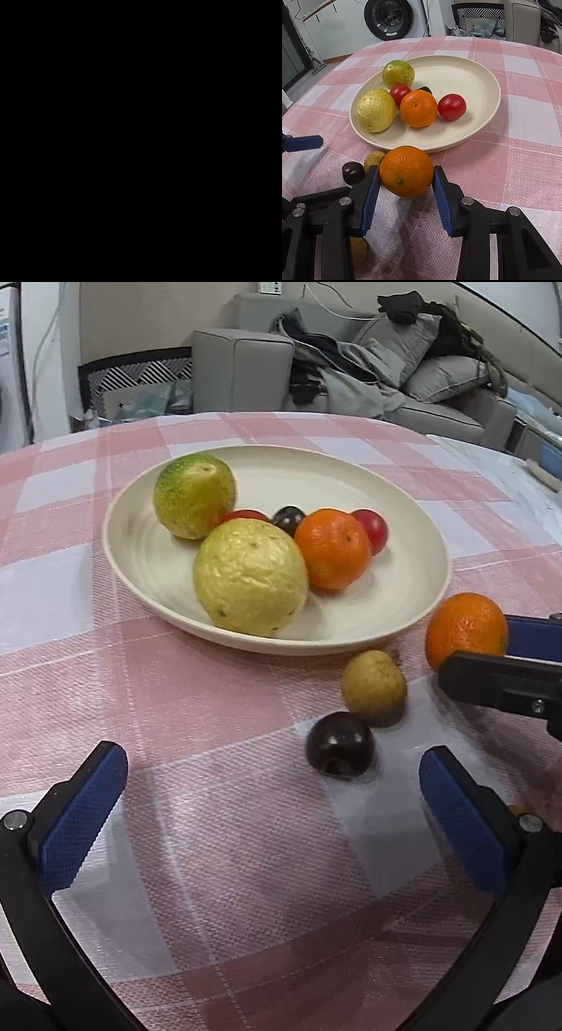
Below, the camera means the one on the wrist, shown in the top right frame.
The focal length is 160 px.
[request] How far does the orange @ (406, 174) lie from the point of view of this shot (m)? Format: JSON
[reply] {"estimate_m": 0.105}
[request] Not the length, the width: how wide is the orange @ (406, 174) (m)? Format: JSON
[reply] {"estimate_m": 0.039}
